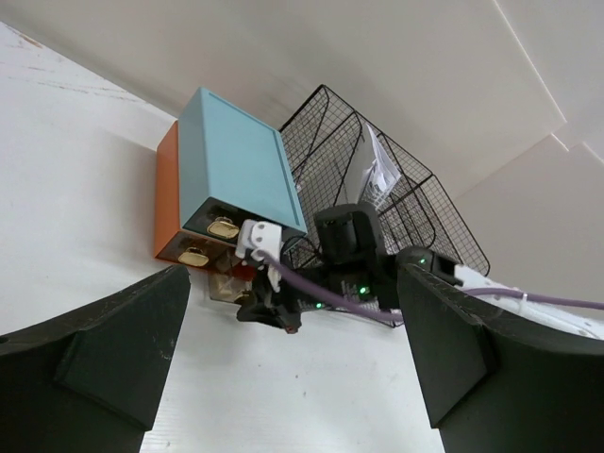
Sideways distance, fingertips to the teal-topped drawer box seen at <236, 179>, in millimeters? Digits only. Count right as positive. -83
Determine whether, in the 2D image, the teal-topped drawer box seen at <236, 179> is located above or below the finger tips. above
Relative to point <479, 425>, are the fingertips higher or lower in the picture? higher
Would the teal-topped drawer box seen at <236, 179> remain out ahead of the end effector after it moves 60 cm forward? no
